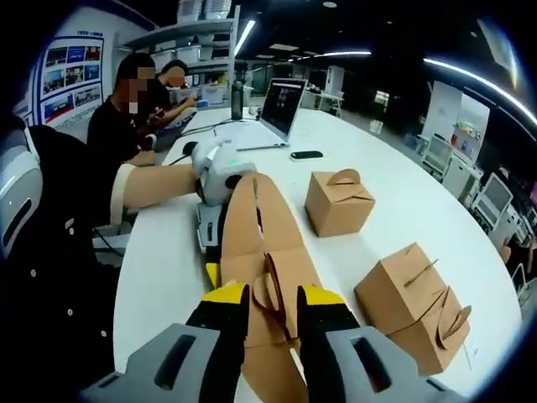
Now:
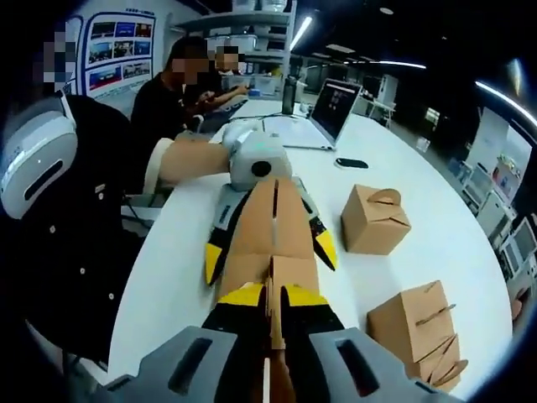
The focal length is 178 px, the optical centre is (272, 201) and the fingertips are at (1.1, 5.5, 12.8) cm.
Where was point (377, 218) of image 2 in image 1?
[340, 199]
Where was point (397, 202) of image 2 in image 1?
[357, 181]
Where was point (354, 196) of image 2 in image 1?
[313, 183]
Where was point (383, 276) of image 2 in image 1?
[358, 251]
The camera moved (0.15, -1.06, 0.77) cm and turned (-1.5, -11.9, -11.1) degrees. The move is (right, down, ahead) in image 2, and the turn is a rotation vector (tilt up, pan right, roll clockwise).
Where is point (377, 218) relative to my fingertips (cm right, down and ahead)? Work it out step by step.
Match in image 1: (340, 199)
Lens distortion: too large to triangulate
Depth: about 23.2 cm
Right of the camera: about 15.8 cm
Down from the camera: about 2.5 cm
From the fingertips = (right, down, depth) - fingertips = (15.8, 2.5, 23.2) - (1.1, 5.5, 12.8) = (14.7, -3.0, 10.4) cm
Between the fingers? no
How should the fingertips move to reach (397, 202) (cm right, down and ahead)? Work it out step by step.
Match in image 1: (357, 181)
Lens distortion: too large to triangulate
Depth: about 25.2 cm
Right of the camera: about 21.5 cm
Down from the camera: about 0.1 cm
From the fingertips = (right, down, depth) - fingertips = (21.5, 0.1, 25.2) - (1.1, 5.5, 12.8) = (20.4, -5.4, 12.4) cm
Between the fingers? no
